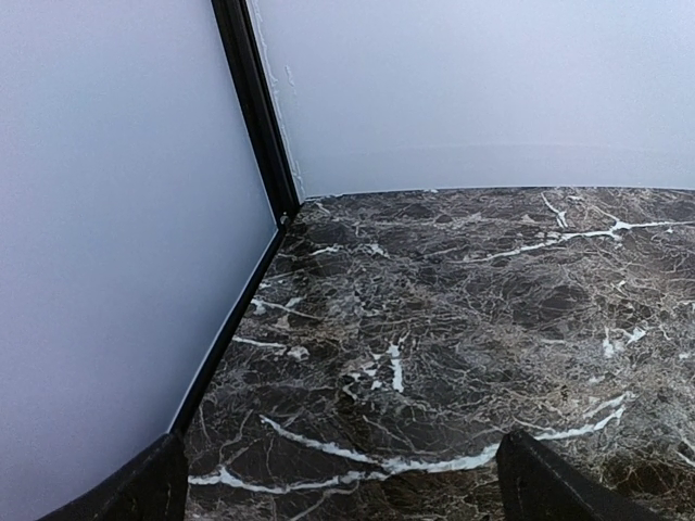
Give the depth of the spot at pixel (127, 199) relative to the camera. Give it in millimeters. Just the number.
246
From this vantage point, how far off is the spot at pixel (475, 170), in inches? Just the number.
16.7
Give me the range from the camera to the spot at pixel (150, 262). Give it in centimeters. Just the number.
27.0
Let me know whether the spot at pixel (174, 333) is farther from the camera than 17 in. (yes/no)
No
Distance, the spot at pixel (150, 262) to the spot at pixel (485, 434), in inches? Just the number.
10.5
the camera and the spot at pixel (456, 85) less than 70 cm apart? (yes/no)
Yes
